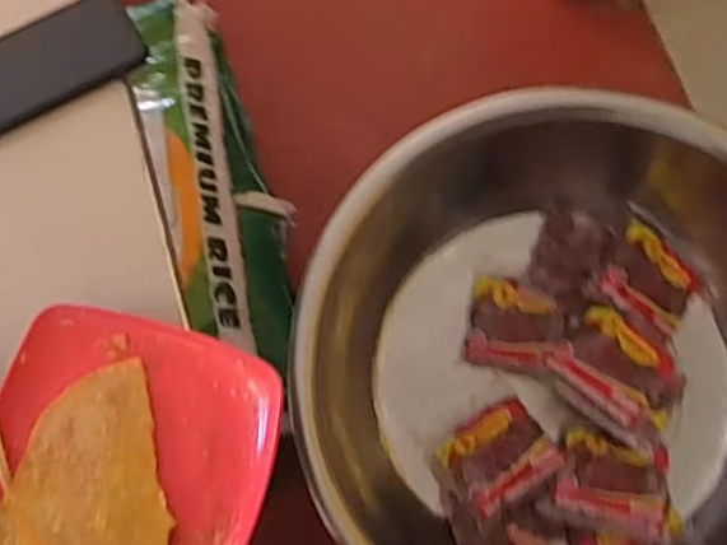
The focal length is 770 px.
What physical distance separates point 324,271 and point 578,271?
359 millimetres

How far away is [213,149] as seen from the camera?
3.609 ft

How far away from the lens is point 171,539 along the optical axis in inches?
21.05

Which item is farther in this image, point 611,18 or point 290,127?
point 290,127

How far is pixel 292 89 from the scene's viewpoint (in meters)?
2.305

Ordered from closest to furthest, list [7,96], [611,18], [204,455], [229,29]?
[204,455] < [7,96] < [611,18] < [229,29]

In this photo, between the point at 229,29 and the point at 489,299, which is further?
the point at 229,29

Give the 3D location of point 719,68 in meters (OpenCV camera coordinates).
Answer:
(0.709, -0.407, 1.539)

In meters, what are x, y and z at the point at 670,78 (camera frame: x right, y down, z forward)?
(0.629, -0.398, 1.584)

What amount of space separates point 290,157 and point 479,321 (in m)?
1.513

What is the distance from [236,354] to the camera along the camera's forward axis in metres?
0.558

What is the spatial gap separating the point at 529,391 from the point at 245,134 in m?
0.638

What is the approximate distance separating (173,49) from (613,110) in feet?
2.264

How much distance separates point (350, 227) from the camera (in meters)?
0.823

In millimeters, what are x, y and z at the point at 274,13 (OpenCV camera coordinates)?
(-258, -751, 2240)

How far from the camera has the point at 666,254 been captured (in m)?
0.974

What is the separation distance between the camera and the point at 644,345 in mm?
939

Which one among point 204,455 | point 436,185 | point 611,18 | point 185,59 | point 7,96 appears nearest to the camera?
point 204,455

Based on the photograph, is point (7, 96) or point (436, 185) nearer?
point (7, 96)

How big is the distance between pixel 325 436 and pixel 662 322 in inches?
18.13

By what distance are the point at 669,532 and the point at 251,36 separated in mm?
1853

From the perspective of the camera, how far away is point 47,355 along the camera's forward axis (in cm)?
56.3

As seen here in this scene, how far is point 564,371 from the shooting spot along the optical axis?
36.71 inches
